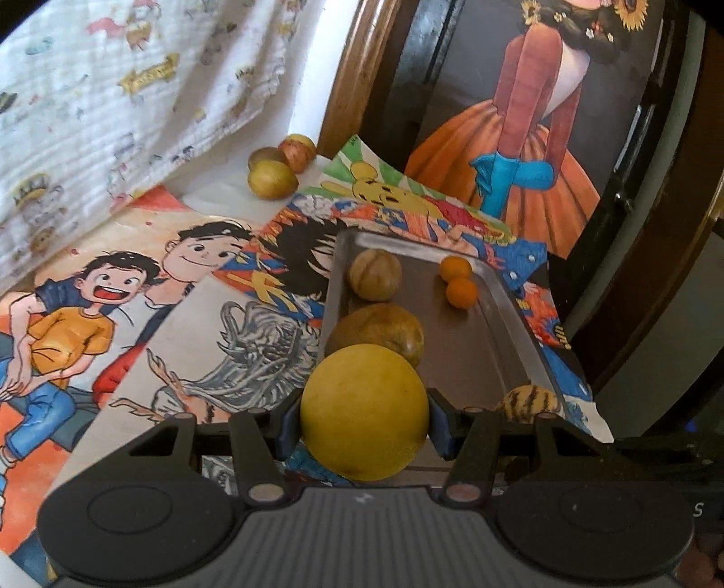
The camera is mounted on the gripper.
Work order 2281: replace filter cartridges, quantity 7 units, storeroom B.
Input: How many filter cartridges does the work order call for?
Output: The work order calls for 7 units.
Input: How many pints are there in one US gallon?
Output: There are 8 pints in one US gallon.
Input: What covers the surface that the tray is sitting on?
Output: Colorful cartoon-style pictures
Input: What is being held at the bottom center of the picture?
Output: It is a round yellow object that looks like a fruit, held between the gripper's black fingers.
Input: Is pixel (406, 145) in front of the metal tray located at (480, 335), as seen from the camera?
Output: nope
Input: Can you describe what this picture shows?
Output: A black gripper holds a round yellow object in front of a gray tray with several fruit-like items, on a surface covered with colorful illustrations.
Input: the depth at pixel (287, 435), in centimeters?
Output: 10.7
